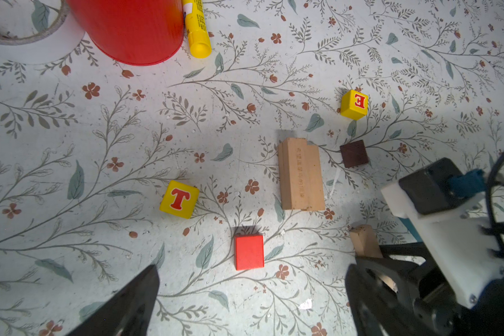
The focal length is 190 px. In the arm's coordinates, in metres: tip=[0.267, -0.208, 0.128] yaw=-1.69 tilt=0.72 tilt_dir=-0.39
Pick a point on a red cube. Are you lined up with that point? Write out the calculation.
Red cube: at (249, 252)
Spot straight below the gripper: (225, 243)
Gap right in the picture ≈ 0.023 m
Gap up in the picture ≈ -0.007 m
Picture right, in the arm's axes = (cos(yaw), sin(yaw)) = (cos(-1.69), sin(-1.69)) = (-0.119, -0.993)
Picture up, in the arm's axes = (-sin(yaw), cos(yaw)) = (0.993, -0.119)
Move = gap right × picture right + gap up × picture up = 0.023 × (-0.119, -0.993) + (-0.007) × (0.993, -0.119) = (-0.010, -0.022) m
Target = tip + move = (0.267, -0.208) + (-0.010, -0.022) = (0.257, -0.230) m
Distance to move = √((-0.010)² + (-0.022)²) = 0.024 m
Lined up (within 0.02 m)? 0.024 ≥ 0.02, so no
